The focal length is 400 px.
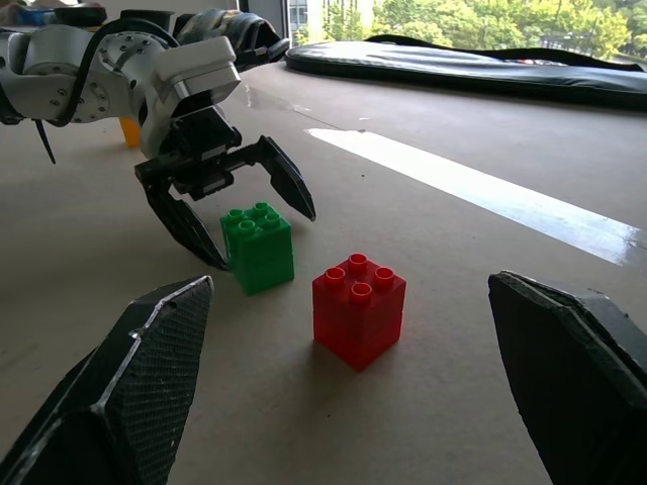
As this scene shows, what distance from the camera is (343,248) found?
259mm

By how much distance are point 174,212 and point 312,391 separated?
0.14m

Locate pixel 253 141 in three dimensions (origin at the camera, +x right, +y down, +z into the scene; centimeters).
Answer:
(-6.8, -11.0, 43.1)

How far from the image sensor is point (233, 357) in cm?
18.7

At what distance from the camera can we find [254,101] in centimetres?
57.4

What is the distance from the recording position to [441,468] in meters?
0.14

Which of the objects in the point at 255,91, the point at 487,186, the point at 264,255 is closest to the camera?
the point at 264,255

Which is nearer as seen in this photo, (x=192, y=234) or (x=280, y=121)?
(x=192, y=234)

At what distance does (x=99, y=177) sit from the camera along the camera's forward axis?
36.6 cm

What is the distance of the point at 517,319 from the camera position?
0.277 ft

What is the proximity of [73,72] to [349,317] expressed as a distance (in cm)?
26.1

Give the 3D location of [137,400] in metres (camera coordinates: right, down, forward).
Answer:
(-0.029, 0.025, 0.064)

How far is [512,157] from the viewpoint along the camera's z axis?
0.37 metres

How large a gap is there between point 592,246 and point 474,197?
8.8 cm

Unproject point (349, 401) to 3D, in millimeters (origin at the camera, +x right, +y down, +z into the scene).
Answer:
(13, 65, 166)

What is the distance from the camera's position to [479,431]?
0.15 meters

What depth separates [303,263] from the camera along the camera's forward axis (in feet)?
0.81

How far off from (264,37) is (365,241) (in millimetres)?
797

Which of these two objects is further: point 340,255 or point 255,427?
point 340,255

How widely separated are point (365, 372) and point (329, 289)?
40mm

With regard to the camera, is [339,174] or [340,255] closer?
[340,255]

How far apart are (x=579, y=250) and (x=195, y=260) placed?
239mm

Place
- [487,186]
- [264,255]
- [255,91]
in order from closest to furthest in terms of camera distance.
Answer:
1. [264,255]
2. [487,186]
3. [255,91]
